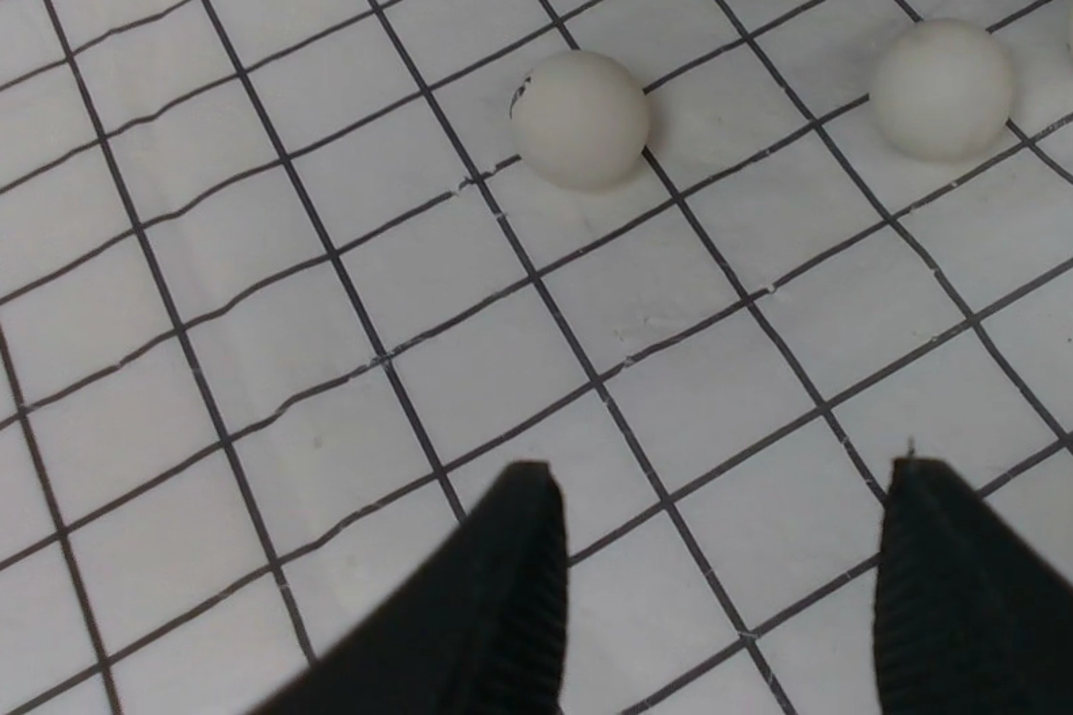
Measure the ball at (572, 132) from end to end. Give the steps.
Physical size ≈ 3.9 cm
Edges: (548, 181), (610, 58)
Size in the image = √((610 - 548)² + (181 - 58)²) = 138 px
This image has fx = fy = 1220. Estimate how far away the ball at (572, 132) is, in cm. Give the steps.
Distance from the camera = focal length · physical size / size in the image = 1220 · 3.9 / 138 = 34.5 cm
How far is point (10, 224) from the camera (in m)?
0.37
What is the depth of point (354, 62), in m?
0.39
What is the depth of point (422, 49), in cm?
39.3
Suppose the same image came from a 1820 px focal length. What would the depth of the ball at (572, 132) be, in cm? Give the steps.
Distance from the camera = focal length · physical size / size in the image = 1820 · 3.9 / 138 = 51.4 cm
